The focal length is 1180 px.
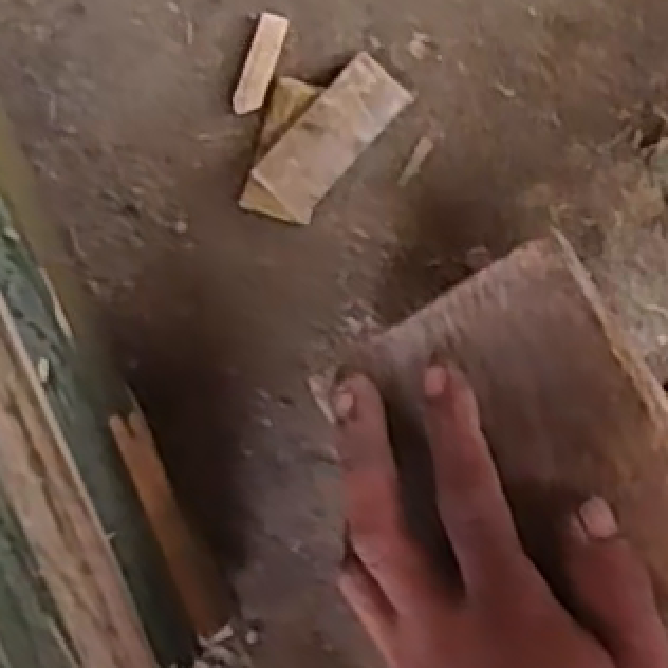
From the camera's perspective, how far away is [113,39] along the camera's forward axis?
55.2 centimetres

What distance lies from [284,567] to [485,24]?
0.256 metres

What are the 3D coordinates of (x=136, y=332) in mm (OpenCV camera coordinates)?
(-89, -1, 538)

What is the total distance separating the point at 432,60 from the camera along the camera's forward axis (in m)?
0.519

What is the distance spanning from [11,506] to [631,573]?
189 millimetres

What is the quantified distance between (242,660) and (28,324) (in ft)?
0.659

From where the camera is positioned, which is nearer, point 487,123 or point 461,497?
point 461,497

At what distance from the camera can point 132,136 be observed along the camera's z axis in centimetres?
54.2

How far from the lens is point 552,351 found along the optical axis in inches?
14.78

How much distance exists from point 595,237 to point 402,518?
0.606 ft

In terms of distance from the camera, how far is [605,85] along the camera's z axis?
502 mm

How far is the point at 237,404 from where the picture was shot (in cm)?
53.3

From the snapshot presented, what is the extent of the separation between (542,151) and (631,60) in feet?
0.182

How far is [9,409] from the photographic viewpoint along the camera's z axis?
386 millimetres

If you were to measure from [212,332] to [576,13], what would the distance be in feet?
0.702

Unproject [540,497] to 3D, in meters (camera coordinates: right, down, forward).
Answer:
(0.067, 0.053, 0.381)

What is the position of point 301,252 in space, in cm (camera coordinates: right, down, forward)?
(-1.4, -3.7, 52.8)

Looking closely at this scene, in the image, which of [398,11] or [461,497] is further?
[398,11]

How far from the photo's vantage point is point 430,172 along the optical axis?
514mm

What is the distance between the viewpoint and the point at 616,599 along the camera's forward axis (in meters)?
0.356

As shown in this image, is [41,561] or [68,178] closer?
[41,561]
